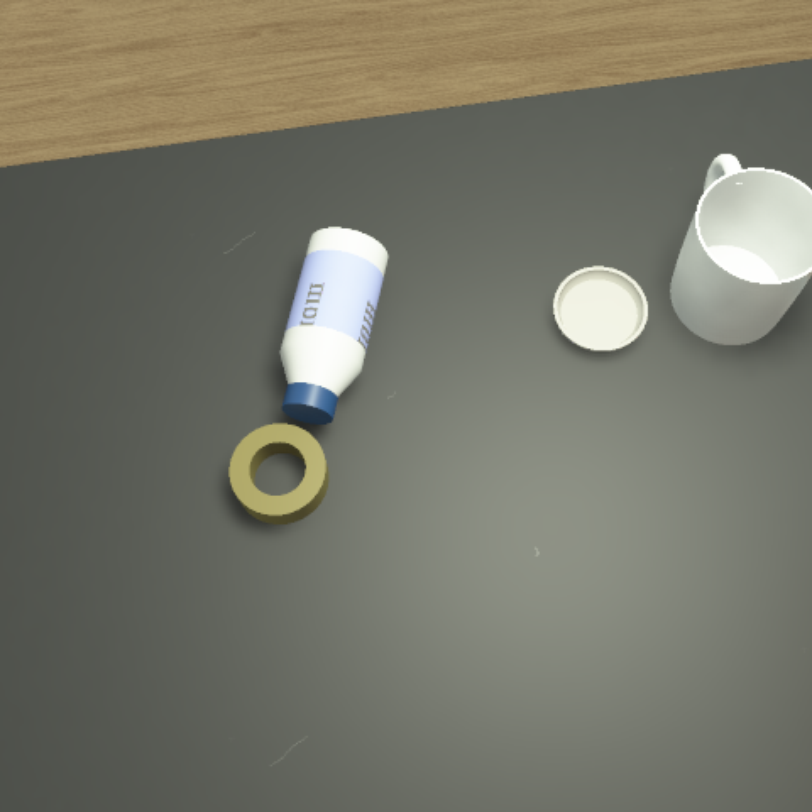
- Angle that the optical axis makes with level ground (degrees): 68
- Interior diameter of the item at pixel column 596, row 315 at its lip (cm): 5
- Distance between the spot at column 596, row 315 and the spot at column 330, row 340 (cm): 17
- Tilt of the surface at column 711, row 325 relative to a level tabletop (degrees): 88
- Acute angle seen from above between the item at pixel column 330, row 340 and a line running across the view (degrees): 79
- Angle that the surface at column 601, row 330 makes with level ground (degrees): 0
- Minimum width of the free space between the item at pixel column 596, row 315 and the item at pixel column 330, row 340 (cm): 10
